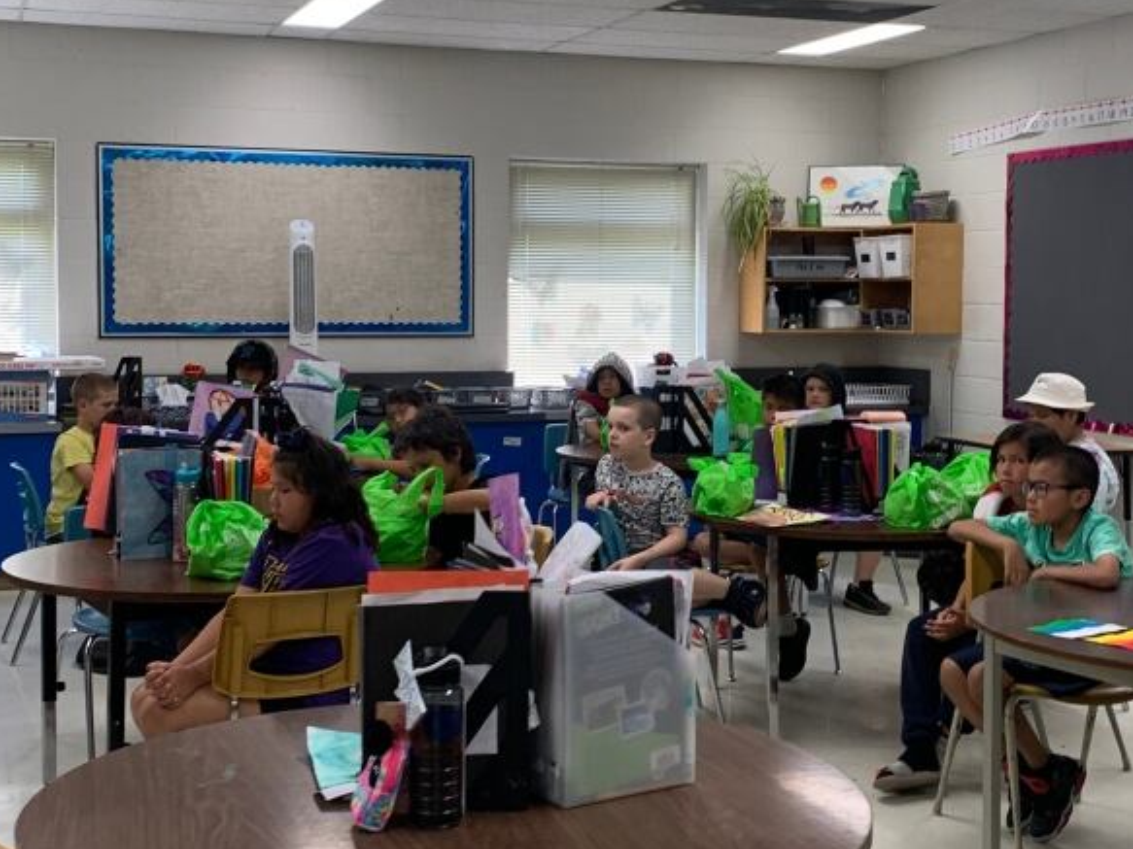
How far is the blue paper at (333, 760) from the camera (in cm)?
267.0
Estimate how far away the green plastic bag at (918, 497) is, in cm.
565.6
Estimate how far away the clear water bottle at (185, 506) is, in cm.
489.8
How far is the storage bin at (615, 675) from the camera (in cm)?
250.2
